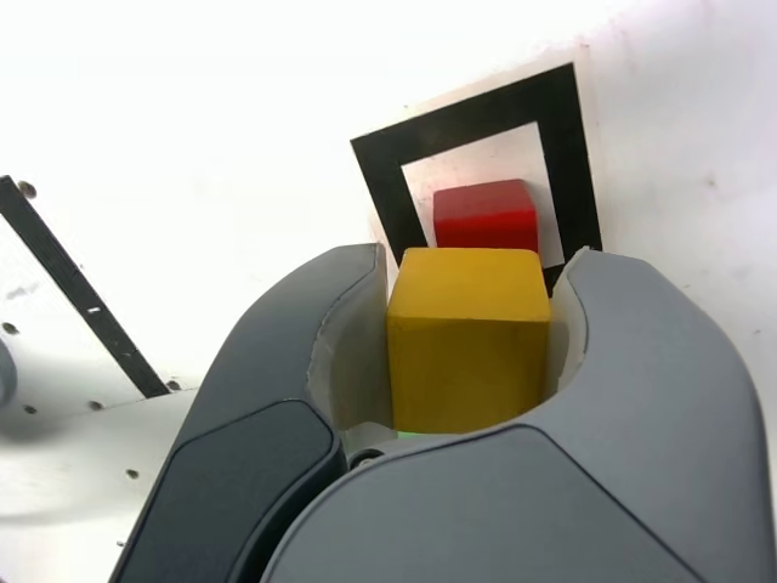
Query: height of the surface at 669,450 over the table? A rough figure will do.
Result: 17 centimetres
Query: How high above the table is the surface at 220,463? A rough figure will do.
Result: 17 centimetres
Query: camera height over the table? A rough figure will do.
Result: 22 centimetres
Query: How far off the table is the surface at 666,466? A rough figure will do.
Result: 18 centimetres
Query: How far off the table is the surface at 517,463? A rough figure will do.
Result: 17 centimetres
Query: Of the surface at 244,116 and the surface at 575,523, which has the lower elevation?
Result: the surface at 244,116
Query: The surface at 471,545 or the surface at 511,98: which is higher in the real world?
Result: the surface at 471,545
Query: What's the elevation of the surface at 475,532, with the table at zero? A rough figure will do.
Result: 18 centimetres
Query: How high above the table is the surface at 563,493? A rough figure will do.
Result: 18 centimetres
